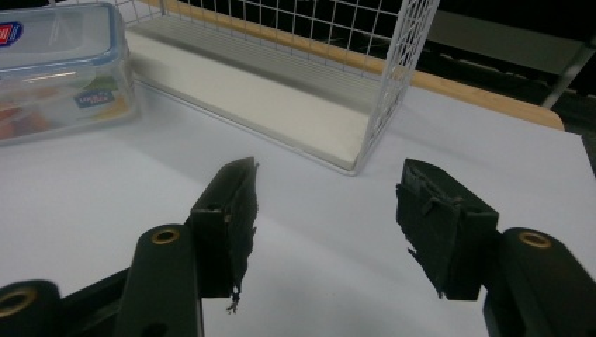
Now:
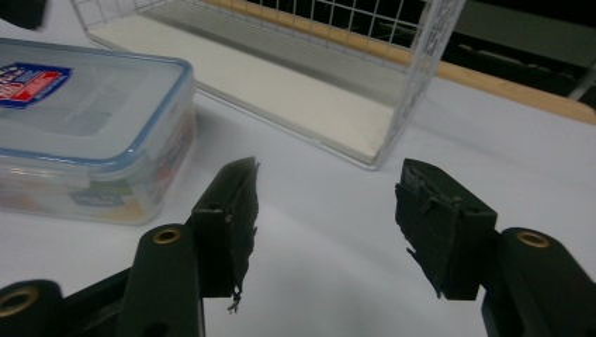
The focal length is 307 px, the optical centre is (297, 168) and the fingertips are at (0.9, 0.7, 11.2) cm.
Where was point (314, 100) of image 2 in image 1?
[295, 110]
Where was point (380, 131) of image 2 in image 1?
[358, 138]
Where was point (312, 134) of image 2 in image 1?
[294, 142]
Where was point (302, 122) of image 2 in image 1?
[284, 131]
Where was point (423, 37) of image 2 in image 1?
[391, 51]
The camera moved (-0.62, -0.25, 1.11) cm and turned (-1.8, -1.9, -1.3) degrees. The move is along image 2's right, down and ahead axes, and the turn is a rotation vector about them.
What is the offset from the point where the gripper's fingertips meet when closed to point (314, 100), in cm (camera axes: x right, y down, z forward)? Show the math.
Match in image 1: (295, 110)
Lens distortion: small
Corrected for the turn = (295, 110) rotated by (1.8, 1.9, 1.3) degrees = (307, 100)
Parallax in x = 307 - 314 = -7 px, too small to triangulate
Depth ≈ 30.8 cm
Right of the camera = (x - centre x) * depth / focal length = (314 - 297) * 30.8 / 307 = 1.7 cm
Down from the camera = (y - centre y) * depth / focal length = (100 - 168) * 30.8 / 307 = -6.8 cm
Offset = (right, down, depth) - fingertips = (1.7, -6.8, 30.8) - (0.9, 0.7, 11.2) = (0.8, -7.5, 19.6) cm
Between the fingers? no
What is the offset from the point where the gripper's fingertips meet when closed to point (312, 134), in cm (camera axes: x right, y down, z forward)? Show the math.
Match in image 1: (294, 142)
Lens distortion: small
Corrected for the turn = (294, 142) rotated by (1.8, 1.9, 1.3) degrees = (305, 132)
Parallax in x = 305 - 312 = -7 px, too small to triangulate
Depth ≈ 27.8 cm
Right of the camera = (x - centre x) * depth / focal length = (312 - 297) * 27.8 / 307 = 1.4 cm
Down from the camera = (y - centre y) * depth / focal length = (134 - 168) * 27.8 / 307 = -3.1 cm
Offset = (right, down, depth) - fingertips = (1.4, -3.1, 27.8) - (0.9, 0.7, 11.2) = (0.5, -3.8, 16.6) cm
Between the fingers? no
